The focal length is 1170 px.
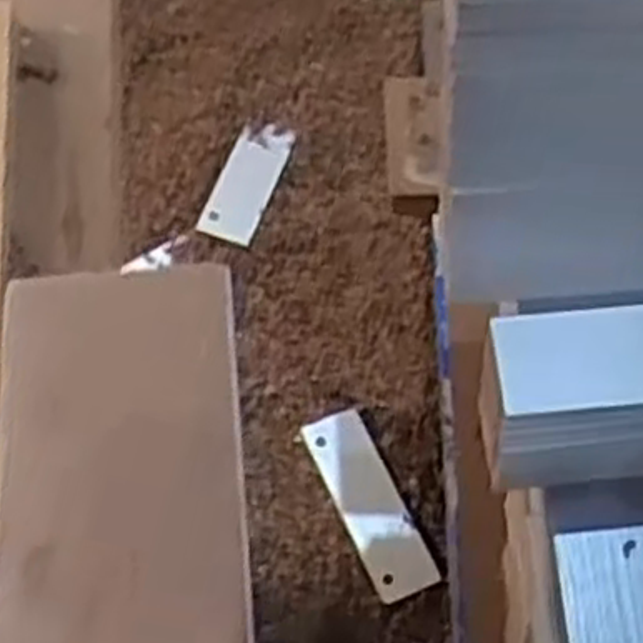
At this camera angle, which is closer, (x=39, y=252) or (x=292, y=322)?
(x=39, y=252)

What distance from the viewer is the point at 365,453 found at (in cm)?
165.8

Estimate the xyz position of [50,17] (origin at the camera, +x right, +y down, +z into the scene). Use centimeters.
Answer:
(-14.3, -16.2, 64.8)

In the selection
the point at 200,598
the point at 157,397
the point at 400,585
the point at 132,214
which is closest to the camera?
the point at 200,598

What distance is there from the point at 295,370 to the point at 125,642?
4.322ft

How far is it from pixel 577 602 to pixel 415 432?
2.611 ft

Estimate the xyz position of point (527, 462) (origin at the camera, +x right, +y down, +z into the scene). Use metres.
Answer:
(0.161, 0.110, 0.903)

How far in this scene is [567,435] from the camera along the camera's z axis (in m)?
0.87

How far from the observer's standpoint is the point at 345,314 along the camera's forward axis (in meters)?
1.83

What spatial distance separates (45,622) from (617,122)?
23.41 inches

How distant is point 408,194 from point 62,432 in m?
0.80

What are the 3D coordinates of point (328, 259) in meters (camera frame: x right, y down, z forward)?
(0.013, -0.099, 1.879)

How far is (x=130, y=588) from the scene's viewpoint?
455 millimetres

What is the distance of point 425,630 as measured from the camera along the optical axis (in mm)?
1553

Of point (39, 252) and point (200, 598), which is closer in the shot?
point (200, 598)

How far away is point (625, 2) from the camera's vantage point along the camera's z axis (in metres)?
0.75

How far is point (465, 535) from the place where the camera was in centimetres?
146.3

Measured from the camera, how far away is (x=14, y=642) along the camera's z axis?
44.2cm

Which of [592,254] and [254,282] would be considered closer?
[592,254]

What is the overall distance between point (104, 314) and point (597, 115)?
0.48 metres

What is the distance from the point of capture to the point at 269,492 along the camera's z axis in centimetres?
165.0

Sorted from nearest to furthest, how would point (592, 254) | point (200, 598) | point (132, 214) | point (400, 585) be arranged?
1. point (200, 598)
2. point (592, 254)
3. point (400, 585)
4. point (132, 214)

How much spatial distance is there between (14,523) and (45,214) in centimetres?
16.4
